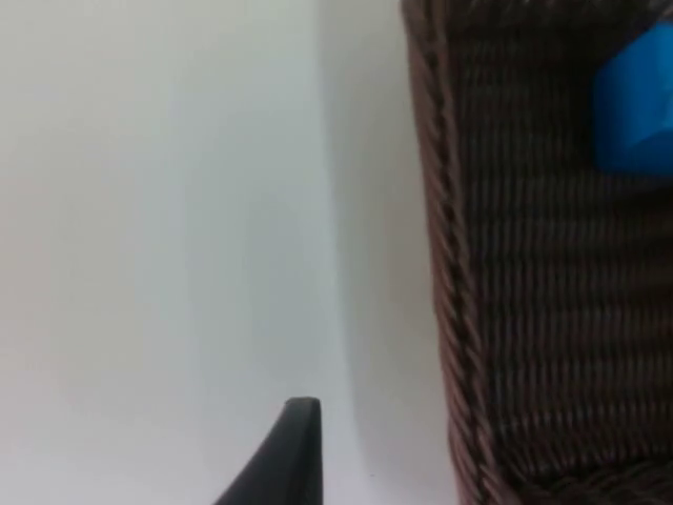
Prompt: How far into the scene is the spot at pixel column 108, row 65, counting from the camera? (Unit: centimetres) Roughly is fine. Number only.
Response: 33

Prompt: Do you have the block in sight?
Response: Yep

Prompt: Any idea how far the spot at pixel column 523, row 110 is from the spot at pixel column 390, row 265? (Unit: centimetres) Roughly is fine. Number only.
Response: 11

